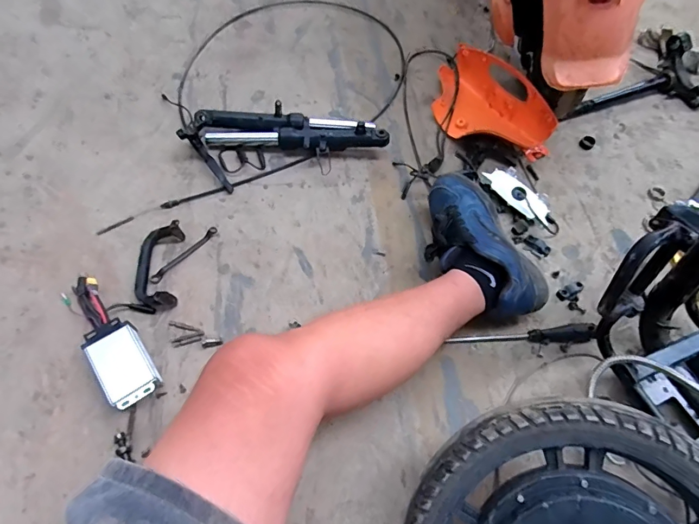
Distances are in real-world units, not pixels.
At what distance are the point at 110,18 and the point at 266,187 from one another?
25.63 inches

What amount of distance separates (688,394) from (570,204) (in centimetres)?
38.5

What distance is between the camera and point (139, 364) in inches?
24.06

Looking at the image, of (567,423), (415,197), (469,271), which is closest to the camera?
(567,423)

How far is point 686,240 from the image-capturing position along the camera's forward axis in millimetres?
486

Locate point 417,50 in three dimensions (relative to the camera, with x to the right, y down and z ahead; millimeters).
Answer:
(166, -520, 1049)

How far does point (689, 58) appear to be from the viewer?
1031 millimetres

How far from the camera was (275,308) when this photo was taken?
0.694m

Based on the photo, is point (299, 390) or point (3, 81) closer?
point (299, 390)

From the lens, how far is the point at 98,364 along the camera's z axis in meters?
0.605

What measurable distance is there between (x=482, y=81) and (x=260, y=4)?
23.95 inches

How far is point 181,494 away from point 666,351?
0.672m

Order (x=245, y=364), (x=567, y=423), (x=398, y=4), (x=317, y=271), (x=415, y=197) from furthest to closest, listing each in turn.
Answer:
(x=398, y=4), (x=415, y=197), (x=317, y=271), (x=567, y=423), (x=245, y=364)

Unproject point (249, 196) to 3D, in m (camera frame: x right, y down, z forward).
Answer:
(-0.189, -0.125, 0.809)

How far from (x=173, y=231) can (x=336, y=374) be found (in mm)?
436

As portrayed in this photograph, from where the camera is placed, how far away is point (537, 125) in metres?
0.850

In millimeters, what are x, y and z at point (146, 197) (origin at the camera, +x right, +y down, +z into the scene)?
(-376, -120, 792)

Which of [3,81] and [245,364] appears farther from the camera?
[3,81]

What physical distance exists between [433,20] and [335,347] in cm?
99.9

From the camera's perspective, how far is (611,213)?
2.799 ft

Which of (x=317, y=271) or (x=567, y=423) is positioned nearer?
(x=567, y=423)

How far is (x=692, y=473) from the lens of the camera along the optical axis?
1.417 feet

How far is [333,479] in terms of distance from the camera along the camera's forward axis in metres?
0.587
